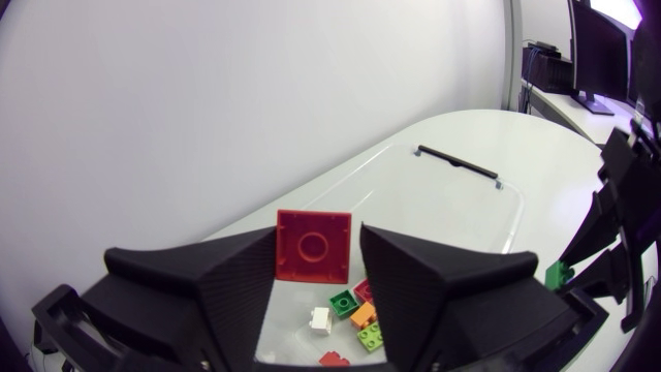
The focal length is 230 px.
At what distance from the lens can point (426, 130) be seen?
25.64 inches

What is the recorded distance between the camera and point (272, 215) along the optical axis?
49.5 centimetres

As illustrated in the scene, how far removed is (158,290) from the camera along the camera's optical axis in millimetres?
37

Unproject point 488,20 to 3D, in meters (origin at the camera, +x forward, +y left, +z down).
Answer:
(0.768, -0.837, -0.743)

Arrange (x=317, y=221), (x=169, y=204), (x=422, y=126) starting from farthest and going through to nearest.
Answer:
1. (x=422, y=126)
2. (x=169, y=204)
3. (x=317, y=221)

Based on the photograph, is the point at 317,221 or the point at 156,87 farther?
the point at 156,87

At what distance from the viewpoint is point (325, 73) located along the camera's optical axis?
0.484 m

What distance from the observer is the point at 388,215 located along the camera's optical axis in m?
0.322

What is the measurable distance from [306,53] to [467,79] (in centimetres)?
77.8

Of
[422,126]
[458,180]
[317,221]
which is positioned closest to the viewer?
[317,221]

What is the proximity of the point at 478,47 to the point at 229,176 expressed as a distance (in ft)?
3.716

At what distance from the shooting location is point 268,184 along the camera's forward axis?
52.1 centimetres

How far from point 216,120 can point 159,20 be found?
0.224m

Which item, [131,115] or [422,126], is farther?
[422,126]

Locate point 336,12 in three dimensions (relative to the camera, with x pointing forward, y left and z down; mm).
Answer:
(429, -33, -339)

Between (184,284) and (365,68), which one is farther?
(365,68)

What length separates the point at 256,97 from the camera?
1.400ft

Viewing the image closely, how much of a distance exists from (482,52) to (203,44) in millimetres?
1152

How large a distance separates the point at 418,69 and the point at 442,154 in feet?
1.679

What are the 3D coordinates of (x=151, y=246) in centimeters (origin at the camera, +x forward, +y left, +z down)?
(41.0, 38.6, 17.7)

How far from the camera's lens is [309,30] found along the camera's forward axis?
1.376 feet

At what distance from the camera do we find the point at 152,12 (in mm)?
248

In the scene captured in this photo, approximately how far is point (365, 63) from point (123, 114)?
53.5cm
